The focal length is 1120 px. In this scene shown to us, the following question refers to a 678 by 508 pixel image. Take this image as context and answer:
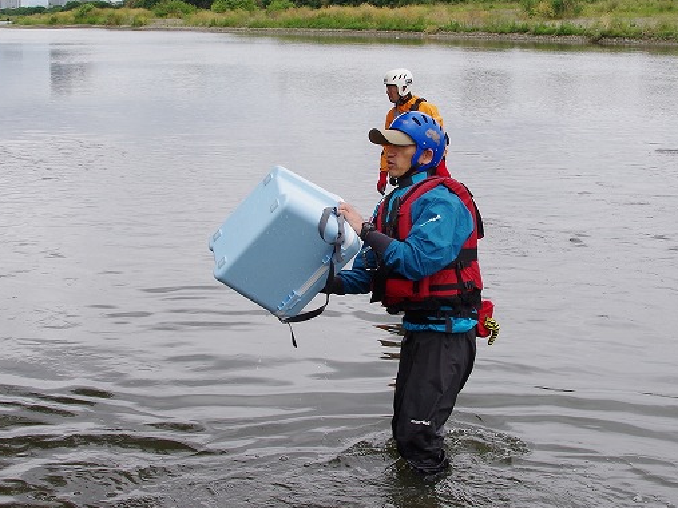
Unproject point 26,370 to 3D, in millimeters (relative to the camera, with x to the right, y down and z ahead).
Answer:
(-2195, 817, 8086)

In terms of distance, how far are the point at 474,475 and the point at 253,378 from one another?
2.11 metres

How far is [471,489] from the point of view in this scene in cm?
630

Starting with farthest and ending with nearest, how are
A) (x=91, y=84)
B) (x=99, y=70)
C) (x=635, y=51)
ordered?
1. (x=635, y=51)
2. (x=99, y=70)
3. (x=91, y=84)

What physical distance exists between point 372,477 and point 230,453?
890 millimetres

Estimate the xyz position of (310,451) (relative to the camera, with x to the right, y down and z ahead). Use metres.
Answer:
(-0.16, 1.17, 6.78)

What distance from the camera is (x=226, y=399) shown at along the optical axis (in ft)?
25.1

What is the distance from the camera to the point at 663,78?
41.1 metres

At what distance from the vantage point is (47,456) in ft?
21.7

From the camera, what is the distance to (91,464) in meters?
6.52

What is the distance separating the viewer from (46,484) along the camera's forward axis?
20.5 ft

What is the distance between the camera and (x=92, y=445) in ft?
22.3

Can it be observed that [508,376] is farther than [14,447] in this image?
Yes

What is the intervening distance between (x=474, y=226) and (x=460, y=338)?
59 centimetres

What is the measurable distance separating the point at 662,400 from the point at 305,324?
303 centimetres

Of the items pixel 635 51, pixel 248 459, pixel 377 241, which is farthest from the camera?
pixel 635 51

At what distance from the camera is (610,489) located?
6384 mm

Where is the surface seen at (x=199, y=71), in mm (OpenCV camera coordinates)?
(-5641, -7459, 45828)

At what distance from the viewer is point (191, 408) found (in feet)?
24.5

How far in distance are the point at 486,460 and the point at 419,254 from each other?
6.28 feet

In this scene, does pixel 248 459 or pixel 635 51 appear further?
pixel 635 51

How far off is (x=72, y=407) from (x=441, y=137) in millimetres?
3269

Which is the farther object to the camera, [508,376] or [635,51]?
[635,51]
